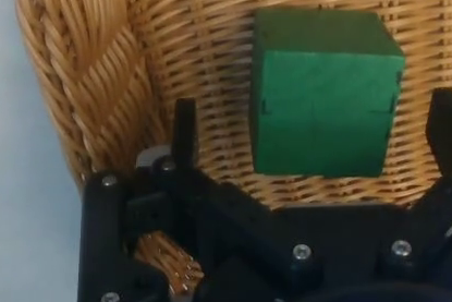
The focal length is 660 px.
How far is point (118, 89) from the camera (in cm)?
26.2
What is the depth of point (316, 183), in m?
0.317
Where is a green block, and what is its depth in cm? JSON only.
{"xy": [327, 71], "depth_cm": 22.7}
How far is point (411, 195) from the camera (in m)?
0.323
